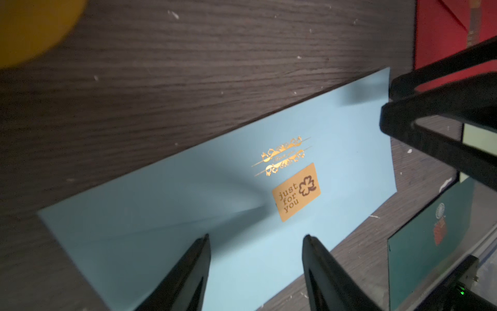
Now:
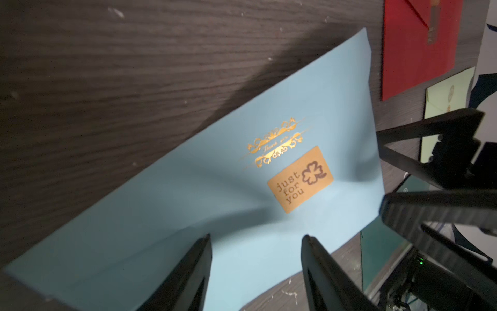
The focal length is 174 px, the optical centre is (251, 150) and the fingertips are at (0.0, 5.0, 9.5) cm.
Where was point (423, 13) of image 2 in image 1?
[460, 16]
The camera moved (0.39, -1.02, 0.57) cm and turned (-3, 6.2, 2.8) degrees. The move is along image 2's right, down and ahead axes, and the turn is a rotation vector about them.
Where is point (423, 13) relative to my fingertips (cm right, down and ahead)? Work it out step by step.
Match in image 1: (460, 16)
Lens distortion: small
Corrected for the turn = (460, 16) rotated by (3, -6.2, -2.8) degrees = (420, 8)
Disparity in y = 8 - 13 = -5 px, too small to triangulate
Estimated depth ≈ 17.4 cm
Right of the camera ≈ 17.2 cm
Down from the camera ≈ -12.9 cm
From the fingertips = (right, down, depth) - fingertips = (17.2, -12.9, 17.4) - (0.0, 5.0, 9.5) = (17.2, -17.9, 7.9) cm
Would the fingertips close on that exact spot? no
